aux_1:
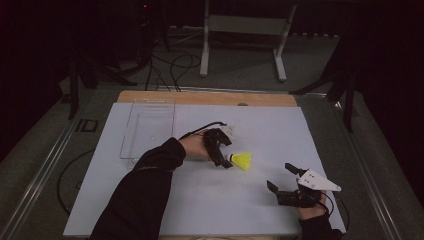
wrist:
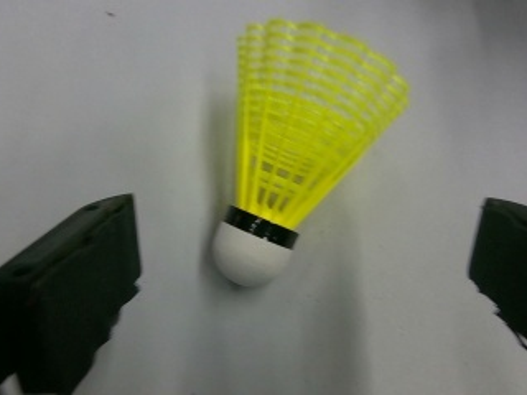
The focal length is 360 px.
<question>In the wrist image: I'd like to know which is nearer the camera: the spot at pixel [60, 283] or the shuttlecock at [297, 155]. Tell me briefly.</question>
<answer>The spot at pixel [60, 283] is nearer the lens.</answer>
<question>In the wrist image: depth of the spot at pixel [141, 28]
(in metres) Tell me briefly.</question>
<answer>I'd say 0.168 m.</answer>
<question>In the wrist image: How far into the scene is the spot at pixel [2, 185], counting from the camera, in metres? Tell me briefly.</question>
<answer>Close to 0.137 m.</answer>
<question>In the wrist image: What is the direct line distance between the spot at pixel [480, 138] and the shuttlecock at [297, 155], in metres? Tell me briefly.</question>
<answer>Straight line: 0.103 m.</answer>
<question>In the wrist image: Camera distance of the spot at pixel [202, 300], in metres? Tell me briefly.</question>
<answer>Its depth is about 0.129 m.</answer>
